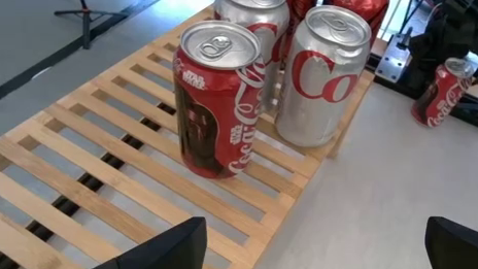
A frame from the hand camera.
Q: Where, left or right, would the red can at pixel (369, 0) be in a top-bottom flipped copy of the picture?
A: right
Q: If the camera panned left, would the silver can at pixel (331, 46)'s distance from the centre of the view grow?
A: yes
